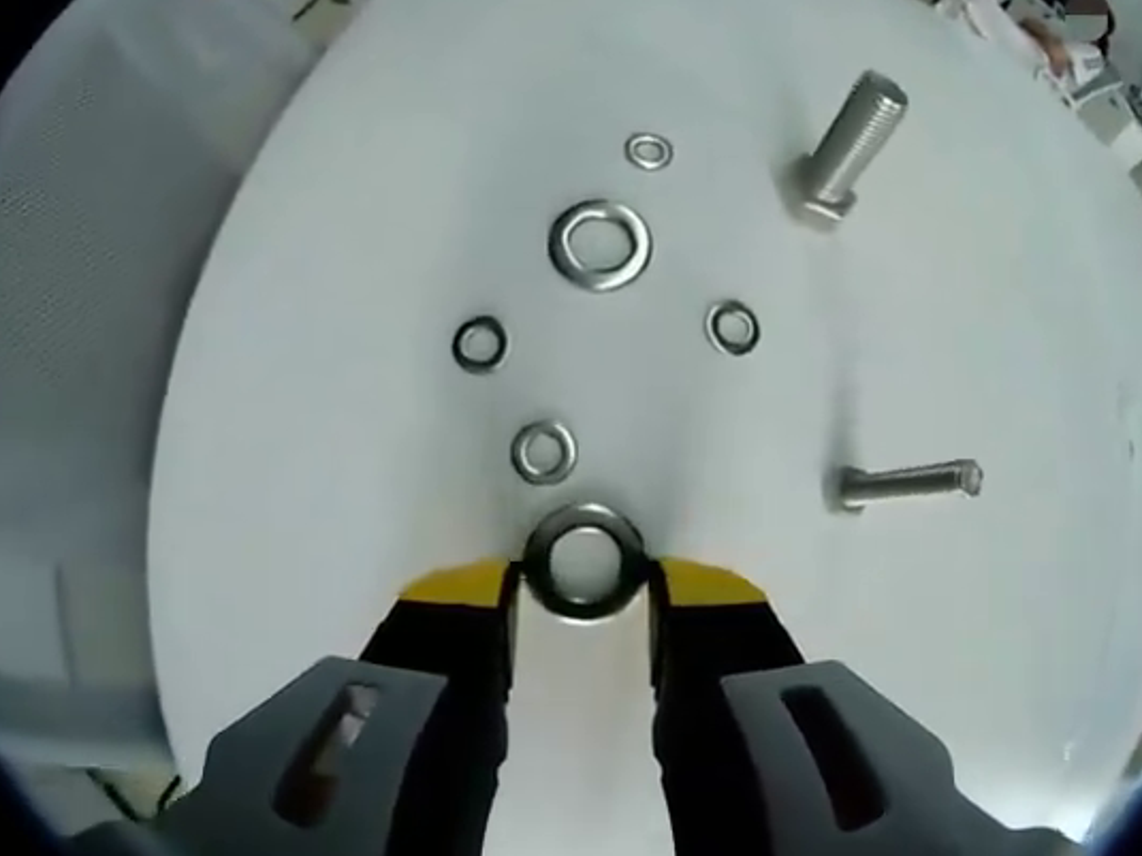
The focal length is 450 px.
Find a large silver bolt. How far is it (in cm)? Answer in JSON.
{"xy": [874, 109], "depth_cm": 9.8}
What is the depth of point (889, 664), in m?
0.10
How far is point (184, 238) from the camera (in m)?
0.17
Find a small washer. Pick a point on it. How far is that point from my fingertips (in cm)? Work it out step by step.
Where the fingertips would meet: pixel (572, 573), depth ≈ 12.5 cm
Small washer: pixel (547, 430), depth ≈ 13.3 cm
Ahead = object depth - fingertip depth = 13.3 - 12.5 = 0.8 cm
Right of the fingertips ≈ -0.7 cm
Down from the fingertips ≈ -4.3 cm
Straight-line distance = √(ahead² + right² + down²) = √(0.8² + (-0.7)² + (-4.3)²) = 4.4 cm
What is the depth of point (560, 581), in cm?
12.0
